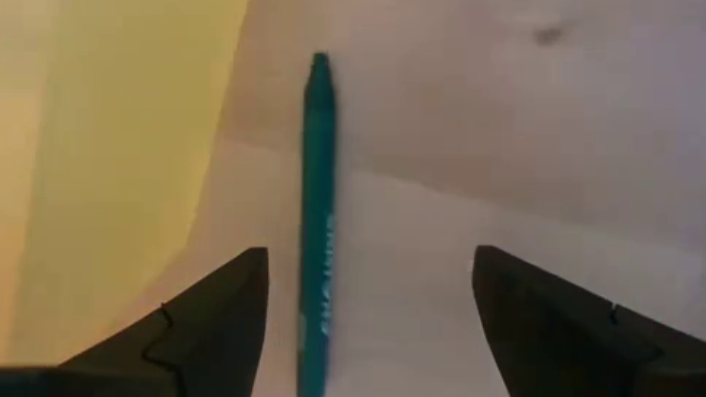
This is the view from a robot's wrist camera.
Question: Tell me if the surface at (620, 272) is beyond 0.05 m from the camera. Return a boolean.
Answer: true

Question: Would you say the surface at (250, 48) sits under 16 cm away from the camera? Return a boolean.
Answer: true

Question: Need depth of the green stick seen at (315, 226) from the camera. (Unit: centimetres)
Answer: 11.9 cm

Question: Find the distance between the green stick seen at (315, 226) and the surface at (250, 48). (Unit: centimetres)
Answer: 4.7 cm

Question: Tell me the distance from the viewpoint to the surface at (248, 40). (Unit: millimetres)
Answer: 113 mm

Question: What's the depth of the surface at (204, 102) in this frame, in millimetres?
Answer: 118 mm

